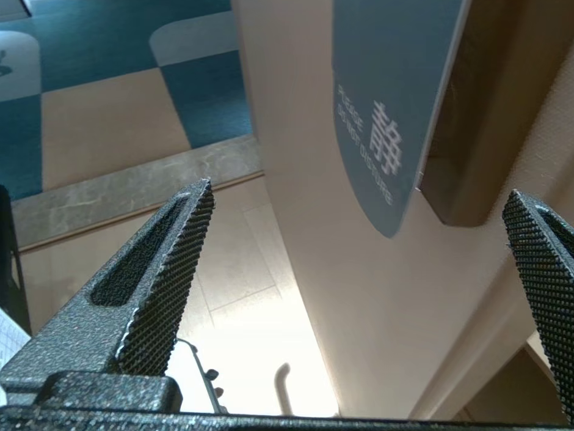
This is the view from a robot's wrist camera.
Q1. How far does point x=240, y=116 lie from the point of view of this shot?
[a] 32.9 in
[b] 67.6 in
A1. [b] 67.6 in

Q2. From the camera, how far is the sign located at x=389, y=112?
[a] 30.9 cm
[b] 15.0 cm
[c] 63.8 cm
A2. [b] 15.0 cm

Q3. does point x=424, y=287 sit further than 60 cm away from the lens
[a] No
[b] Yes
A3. [a] No

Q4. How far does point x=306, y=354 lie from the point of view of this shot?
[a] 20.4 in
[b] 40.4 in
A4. [b] 40.4 in

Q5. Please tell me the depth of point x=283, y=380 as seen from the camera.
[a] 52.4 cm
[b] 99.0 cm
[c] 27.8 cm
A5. [b] 99.0 cm

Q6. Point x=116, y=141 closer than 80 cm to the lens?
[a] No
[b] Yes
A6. [a] No

